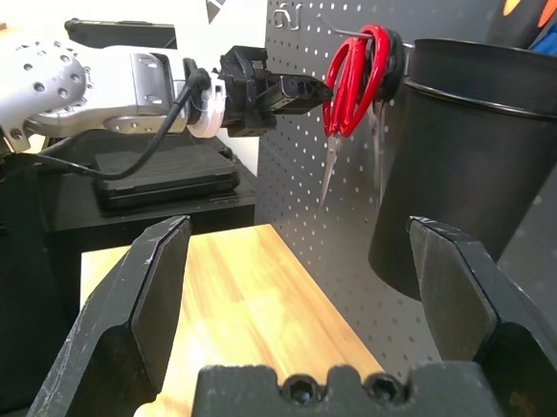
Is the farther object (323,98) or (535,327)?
(323,98)

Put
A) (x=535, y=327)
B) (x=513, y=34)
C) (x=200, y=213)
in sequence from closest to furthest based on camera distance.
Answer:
1. (x=535, y=327)
2. (x=513, y=34)
3. (x=200, y=213)

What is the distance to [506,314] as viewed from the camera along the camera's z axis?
0.078 m

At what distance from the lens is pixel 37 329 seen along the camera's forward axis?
81.6cm

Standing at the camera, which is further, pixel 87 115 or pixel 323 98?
pixel 323 98

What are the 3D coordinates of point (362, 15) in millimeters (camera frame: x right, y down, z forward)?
(80, -184, 362)

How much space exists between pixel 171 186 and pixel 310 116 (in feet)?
1.661

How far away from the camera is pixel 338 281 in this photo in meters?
0.459

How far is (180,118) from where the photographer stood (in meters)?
0.262

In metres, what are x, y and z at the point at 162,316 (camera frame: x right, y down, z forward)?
(-0.029, 0.027, 0.096)

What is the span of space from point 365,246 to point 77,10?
132.2 cm

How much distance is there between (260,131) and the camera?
1.017 ft

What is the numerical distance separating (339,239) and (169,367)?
0.229 metres

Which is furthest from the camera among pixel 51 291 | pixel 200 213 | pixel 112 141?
pixel 112 141

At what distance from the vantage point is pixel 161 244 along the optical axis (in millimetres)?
102

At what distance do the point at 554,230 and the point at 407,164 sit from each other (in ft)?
0.382

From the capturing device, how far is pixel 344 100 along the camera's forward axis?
0.300 meters

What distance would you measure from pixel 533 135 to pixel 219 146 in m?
1.034

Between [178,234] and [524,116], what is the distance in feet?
0.448

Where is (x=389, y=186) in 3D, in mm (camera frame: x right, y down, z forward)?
(58, -11, 200)

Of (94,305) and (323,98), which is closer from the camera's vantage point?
(94,305)

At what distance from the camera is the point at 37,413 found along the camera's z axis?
0.061 metres

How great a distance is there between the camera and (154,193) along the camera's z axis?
867mm
